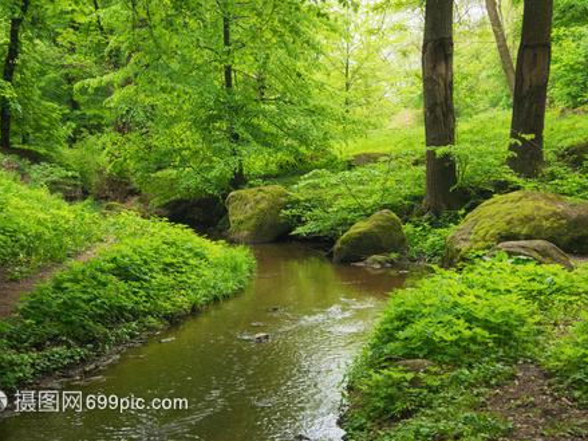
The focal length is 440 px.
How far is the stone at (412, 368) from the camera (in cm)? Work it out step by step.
Edge pixels: (394, 362), (420, 386)
True size ≈ 31.1 cm
Size in the image = √((420 - 394)² + (386 - 362)²) = 35 px
Depth = focal length · true size / size in the image = 440 · 31.1 / 35 = 391.0 cm
